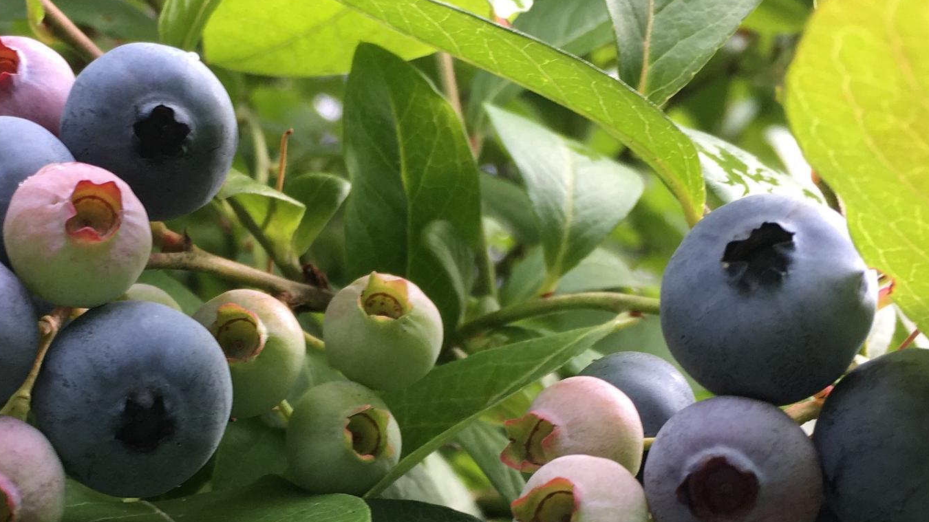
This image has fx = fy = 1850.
### The ripe blue blueberry at x=766, y=298 is how far from the cluster of blueberries at x=71, y=260 (centimetres)?
Roughly 5.2 centimetres.

### Measure the width of the ripe blue blueberry at x=766, y=298 from the image. Give it in centimetres.
I'd estimate 1.5 centimetres.

### What's the depth to the green leaf at x=510, y=63 (centimetres)?
Estimated at 15.1 centimetres.

